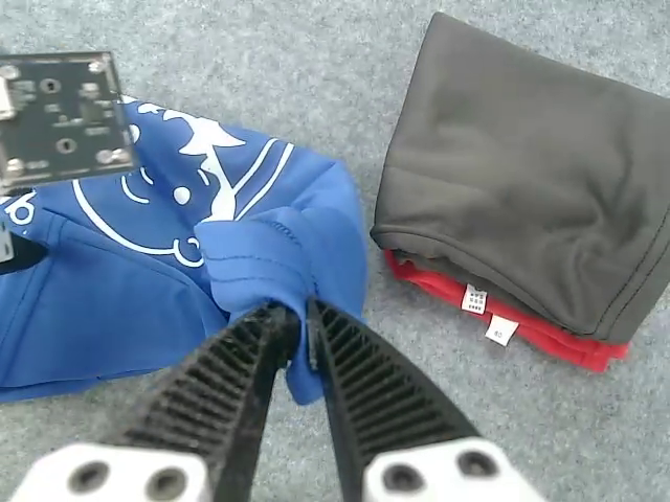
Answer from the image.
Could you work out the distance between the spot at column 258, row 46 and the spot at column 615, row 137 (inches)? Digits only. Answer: 8.3
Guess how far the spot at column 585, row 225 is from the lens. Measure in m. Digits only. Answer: 0.260
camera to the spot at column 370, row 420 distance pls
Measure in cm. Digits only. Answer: 9.0
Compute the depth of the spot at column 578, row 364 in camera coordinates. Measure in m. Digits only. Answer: 0.293
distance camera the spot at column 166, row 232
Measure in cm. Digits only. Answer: 25.2
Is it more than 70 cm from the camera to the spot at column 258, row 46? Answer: nope
